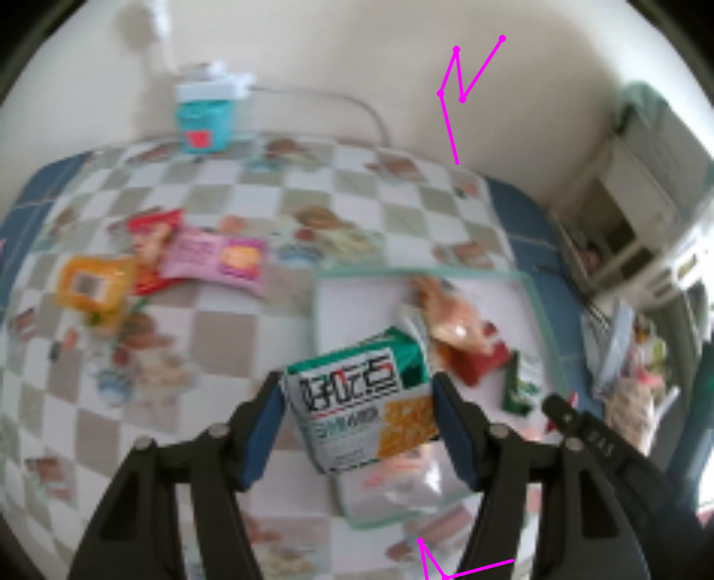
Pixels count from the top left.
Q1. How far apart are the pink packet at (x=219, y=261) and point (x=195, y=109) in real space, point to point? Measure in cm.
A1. Approx. 26.2 cm.

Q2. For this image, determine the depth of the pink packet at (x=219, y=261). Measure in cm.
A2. Approx. 22.1 cm.

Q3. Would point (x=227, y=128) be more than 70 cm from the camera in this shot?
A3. No.

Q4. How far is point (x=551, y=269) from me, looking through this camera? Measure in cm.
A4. Approx. 39.7 cm.

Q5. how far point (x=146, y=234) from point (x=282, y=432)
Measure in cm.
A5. Approx. 23.2 cm.

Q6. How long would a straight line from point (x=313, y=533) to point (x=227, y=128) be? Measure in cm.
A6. Approx. 51.9 cm.

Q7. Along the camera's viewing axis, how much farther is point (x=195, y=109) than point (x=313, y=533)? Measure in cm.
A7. Approx. 9.1 cm.

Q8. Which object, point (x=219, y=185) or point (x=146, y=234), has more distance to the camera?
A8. Point (x=219, y=185).

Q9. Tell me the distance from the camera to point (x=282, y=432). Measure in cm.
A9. Approx. 20.6 cm.

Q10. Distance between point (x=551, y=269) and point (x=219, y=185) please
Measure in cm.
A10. Approx. 54.8 cm.

